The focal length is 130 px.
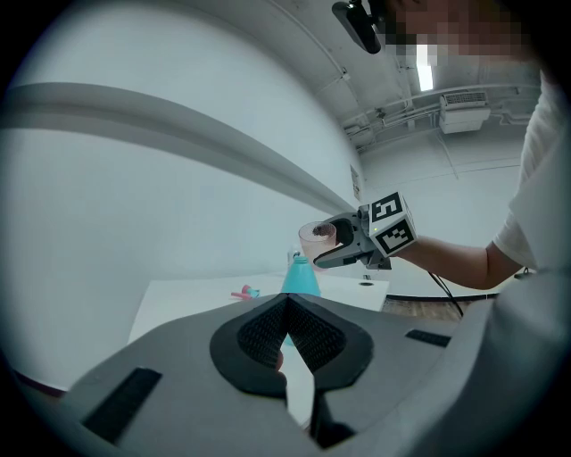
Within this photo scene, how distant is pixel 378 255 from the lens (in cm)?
20.6

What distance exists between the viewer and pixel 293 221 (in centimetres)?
103.6

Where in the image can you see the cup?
(317, 238)

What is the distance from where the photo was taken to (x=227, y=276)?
25.28 inches

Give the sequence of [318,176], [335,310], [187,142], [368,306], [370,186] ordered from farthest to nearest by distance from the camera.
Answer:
[370,186] > [318,176] > [187,142] > [368,306] > [335,310]

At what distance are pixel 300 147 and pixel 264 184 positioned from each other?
41.8 centimetres

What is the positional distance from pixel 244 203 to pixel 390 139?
3.062m

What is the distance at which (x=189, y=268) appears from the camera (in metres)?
0.518

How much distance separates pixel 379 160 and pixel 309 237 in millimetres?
3060

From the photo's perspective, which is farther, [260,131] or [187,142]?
[260,131]

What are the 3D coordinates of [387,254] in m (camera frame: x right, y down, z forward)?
(0.170, 0.044, 0.195)

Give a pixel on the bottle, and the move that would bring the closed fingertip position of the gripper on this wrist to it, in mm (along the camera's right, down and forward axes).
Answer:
[301,277], offset (14, 21, 91)

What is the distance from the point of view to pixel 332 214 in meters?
1.517

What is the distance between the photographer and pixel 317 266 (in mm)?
261

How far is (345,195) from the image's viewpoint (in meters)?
1.516

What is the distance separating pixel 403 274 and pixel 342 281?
7.063ft

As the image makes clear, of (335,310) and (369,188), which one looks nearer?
(335,310)

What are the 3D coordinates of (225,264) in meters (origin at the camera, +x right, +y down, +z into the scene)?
(-0.313, 0.181, 0.640)

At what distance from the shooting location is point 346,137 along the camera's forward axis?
6.639 ft
